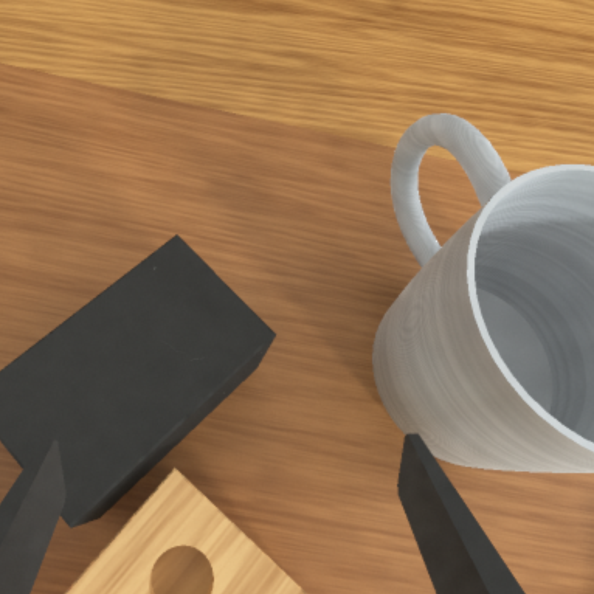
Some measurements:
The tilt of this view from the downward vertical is 23 deg.
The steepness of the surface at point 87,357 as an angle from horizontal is 0 deg.
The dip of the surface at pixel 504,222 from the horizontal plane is 89 deg.
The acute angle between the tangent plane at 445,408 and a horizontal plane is 88 deg.
